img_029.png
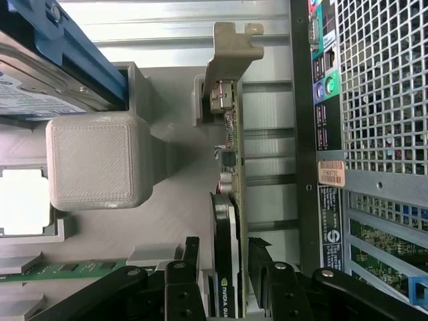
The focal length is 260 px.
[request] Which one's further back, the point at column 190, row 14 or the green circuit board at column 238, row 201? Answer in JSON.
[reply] {"estimate": "point at column 190, row 14"}
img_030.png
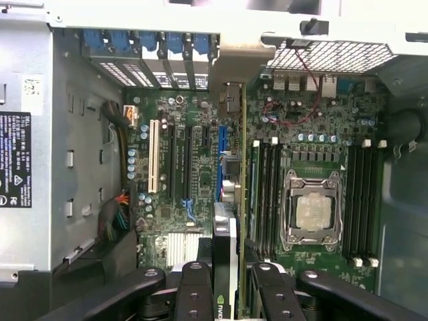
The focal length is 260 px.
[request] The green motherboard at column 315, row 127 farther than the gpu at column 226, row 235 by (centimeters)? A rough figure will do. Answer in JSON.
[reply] {"estimate_cm": 21}
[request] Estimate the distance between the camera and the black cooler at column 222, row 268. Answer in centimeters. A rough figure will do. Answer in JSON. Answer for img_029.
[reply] {"estimate_cm": 14}
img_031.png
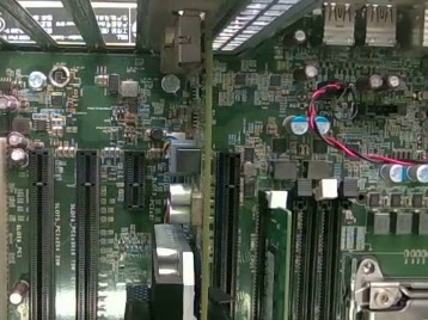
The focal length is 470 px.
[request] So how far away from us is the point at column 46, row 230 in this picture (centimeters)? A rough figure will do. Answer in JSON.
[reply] {"estimate_cm": 20}
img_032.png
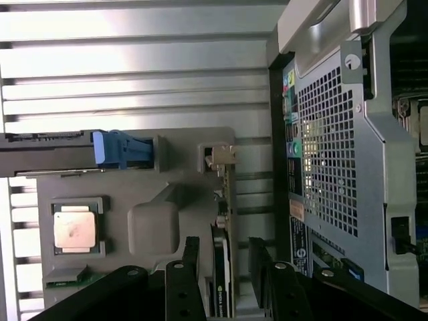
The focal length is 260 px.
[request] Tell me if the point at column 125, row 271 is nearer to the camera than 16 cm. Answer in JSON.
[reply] {"estimate": true}
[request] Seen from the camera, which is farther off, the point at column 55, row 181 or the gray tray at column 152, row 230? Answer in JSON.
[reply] {"estimate": "point at column 55, row 181"}
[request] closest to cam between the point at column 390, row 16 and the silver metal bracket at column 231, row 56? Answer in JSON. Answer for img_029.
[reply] {"estimate": "silver metal bracket at column 231, row 56"}
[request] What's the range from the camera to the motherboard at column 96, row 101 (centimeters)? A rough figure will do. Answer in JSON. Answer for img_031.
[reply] {"estimate_cm": 20}
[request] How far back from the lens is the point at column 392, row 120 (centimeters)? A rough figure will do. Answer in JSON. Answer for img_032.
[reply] {"estimate_cm": 14}
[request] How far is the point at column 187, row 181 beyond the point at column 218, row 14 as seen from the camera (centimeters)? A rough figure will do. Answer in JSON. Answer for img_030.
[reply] {"estimate_cm": 15}
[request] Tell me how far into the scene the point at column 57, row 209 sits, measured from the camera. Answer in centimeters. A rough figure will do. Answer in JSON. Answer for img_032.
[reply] {"estimate_cm": 28}
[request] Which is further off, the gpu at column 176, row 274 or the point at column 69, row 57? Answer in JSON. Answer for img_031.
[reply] {"estimate": "point at column 69, row 57"}
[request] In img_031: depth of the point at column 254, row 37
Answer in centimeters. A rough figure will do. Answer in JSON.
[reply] {"estimate_cm": 17}
